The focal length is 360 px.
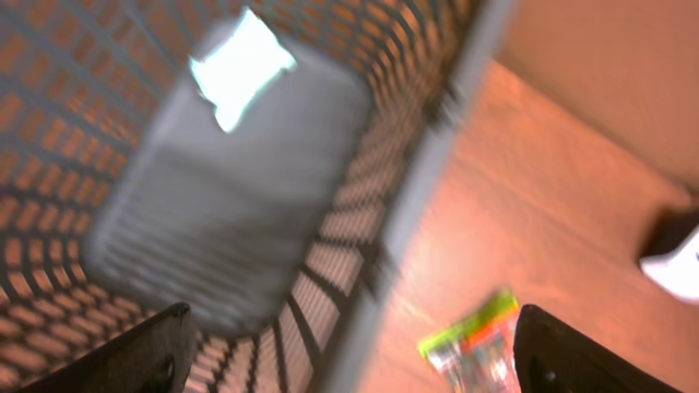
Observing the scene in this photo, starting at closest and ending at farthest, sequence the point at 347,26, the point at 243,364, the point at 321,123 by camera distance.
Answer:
the point at 243,364
the point at 347,26
the point at 321,123

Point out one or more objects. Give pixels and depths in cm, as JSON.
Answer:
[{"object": "scanner", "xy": [677, 262], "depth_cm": 47.5}, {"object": "green packet", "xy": [475, 338], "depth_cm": 47.2}]

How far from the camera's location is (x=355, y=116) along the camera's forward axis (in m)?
0.455

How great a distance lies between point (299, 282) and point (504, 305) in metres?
0.286

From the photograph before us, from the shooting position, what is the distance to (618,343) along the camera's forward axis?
0.506 m

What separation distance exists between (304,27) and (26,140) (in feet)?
0.973

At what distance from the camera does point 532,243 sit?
507 millimetres

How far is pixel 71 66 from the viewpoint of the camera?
0.271 metres

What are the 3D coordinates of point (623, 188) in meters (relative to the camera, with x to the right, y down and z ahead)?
(0.423, -0.015, 0.545)

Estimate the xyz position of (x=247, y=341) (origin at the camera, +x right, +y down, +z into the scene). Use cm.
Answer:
(-11.4, 15.8, 39.0)

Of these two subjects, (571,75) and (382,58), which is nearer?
(382,58)

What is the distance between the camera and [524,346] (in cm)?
8.7

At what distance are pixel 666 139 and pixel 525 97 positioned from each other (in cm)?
20.2

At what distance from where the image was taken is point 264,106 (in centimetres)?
43.8

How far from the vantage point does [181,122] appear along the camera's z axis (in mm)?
417

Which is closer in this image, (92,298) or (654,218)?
(92,298)

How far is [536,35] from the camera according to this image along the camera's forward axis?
48.0 cm

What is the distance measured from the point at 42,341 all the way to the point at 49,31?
0.729ft
